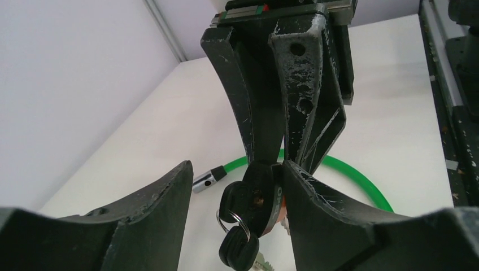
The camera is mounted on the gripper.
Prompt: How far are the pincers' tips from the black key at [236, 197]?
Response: The separation between the fingertips and the black key at [236, 197] measures 26 mm.

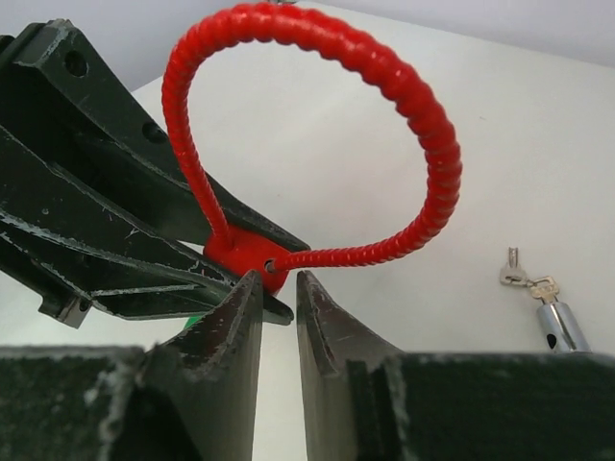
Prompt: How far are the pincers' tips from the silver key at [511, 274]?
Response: The separation between the fingertips and the silver key at [511, 274] measures 259 mm.

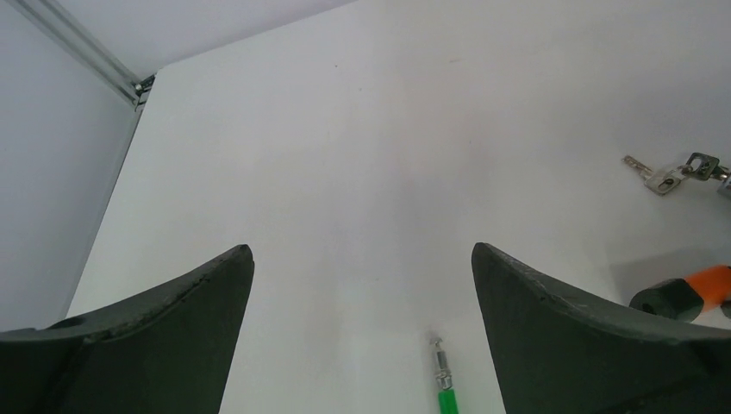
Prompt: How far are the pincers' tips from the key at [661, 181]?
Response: The separation between the fingertips and the key at [661, 181] measures 253 mm.

